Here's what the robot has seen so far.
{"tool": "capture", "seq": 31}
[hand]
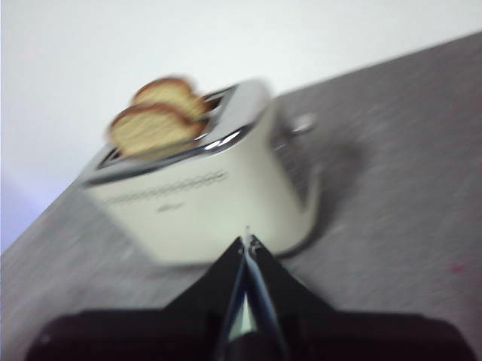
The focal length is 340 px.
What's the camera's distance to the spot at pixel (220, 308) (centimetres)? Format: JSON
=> {"estimate_cm": 7.9}
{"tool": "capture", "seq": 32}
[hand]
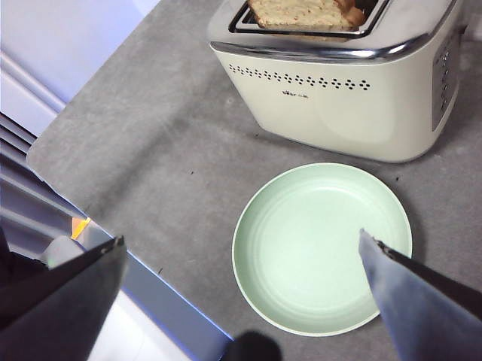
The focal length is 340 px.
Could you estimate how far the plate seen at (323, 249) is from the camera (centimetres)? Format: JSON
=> {"estimate_cm": 39.1}
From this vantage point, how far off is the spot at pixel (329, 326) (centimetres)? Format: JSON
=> {"estimate_cm": 34.9}
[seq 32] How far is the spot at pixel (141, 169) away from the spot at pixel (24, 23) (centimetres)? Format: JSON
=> {"estimate_cm": 93.7}
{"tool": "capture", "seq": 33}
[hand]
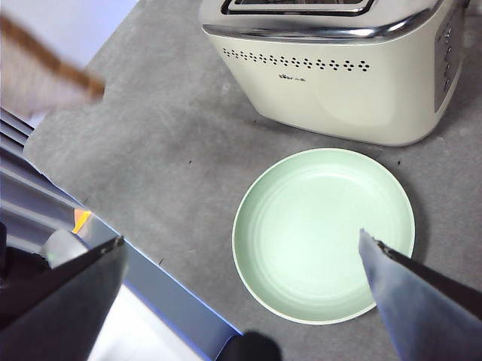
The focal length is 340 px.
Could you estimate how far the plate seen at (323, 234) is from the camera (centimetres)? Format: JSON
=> {"estimate_cm": 38.6}
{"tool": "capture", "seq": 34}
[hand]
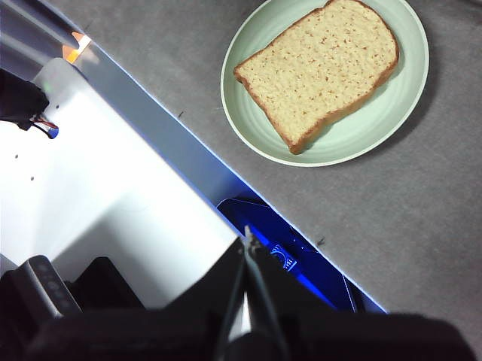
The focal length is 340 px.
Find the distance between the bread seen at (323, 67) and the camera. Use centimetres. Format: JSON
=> {"estimate_cm": 33.3}
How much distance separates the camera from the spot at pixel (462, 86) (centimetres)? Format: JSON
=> {"estimate_cm": 30.5}
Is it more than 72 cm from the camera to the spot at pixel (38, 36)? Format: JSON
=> {"estimate": true}
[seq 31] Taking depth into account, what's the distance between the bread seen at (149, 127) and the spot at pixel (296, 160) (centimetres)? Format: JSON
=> {"estimate_cm": 17.1}
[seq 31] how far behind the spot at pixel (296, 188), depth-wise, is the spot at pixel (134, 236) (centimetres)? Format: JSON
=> {"estimate_cm": 5.9}
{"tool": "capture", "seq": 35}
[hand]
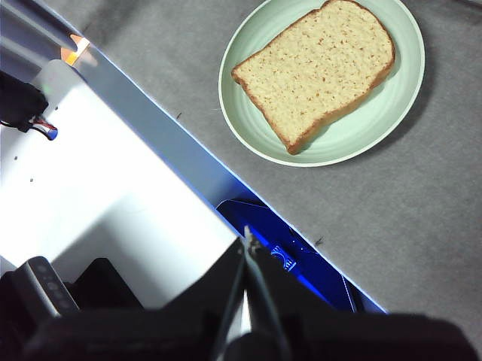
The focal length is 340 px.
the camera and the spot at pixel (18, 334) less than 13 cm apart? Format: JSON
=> {"estimate": false}
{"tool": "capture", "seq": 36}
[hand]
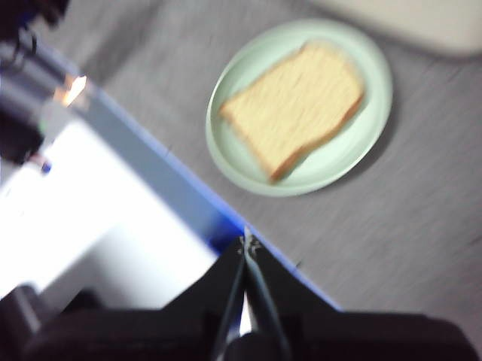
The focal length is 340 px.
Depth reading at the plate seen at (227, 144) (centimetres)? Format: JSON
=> {"estimate_cm": 40.0}
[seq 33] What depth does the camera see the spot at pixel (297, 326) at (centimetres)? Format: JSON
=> {"estimate_cm": 35.5}
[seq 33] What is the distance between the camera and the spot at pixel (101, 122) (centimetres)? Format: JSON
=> {"estimate_cm": 69.0}
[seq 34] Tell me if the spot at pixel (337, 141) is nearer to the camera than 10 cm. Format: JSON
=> {"estimate": false}
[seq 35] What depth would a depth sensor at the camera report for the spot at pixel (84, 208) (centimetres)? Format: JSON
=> {"estimate_cm": 42.2}
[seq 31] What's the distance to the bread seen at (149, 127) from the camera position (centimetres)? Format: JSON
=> {"estimate_cm": 35.7}
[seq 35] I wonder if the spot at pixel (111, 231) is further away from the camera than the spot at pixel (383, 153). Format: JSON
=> {"estimate": true}
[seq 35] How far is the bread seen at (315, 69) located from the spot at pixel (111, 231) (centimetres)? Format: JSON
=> {"estimate_cm": 29.3}
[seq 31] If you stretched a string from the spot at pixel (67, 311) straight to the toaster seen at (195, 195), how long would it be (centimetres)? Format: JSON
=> {"estimate_cm": 32.8}
